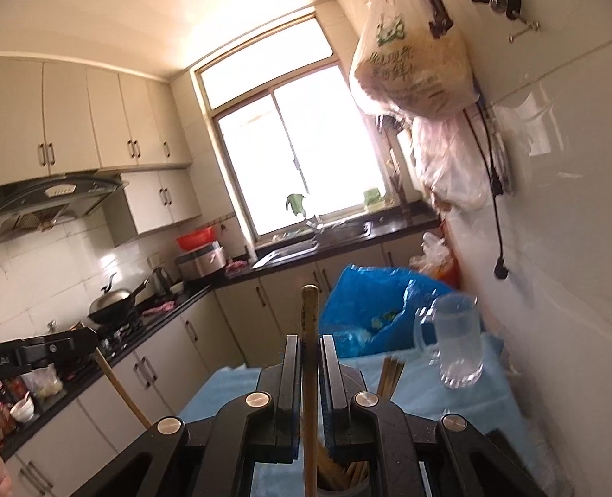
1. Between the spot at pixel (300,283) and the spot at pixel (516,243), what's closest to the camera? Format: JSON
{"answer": "spot at pixel (516,243)"}
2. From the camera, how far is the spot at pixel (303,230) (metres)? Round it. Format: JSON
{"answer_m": 2.2}
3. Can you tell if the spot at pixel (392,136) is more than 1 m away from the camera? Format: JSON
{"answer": true}
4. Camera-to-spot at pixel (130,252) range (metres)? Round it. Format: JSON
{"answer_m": 1.8}
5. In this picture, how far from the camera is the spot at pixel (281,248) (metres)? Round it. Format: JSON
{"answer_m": 2.1}
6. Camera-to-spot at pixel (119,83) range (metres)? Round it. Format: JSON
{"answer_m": 1.5}
